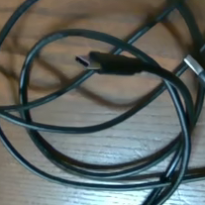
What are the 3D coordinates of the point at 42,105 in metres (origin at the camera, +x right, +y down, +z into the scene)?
(-0.043, 0.002, 0.234)

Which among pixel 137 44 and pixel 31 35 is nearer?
pixel 137 44

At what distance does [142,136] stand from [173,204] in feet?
0.170

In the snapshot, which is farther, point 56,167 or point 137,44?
point 56,167

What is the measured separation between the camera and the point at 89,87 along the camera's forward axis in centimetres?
22.2

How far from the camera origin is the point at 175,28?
0.658ft

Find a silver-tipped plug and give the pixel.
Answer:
(194,67)

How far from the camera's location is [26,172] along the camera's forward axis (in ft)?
0.802

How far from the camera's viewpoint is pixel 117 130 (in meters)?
0.219

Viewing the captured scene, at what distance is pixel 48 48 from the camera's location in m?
0.227

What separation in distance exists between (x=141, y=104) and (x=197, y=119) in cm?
3.7

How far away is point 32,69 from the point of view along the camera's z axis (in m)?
0.233

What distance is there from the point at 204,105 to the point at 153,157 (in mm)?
47

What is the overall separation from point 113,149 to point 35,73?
0.254ft

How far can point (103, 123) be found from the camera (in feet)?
0.669

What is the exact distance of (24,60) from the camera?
0.233 meters

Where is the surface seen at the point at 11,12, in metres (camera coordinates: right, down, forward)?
(-0.064, -0.063, 0.232)

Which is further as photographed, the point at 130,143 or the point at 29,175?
the point at 29,175
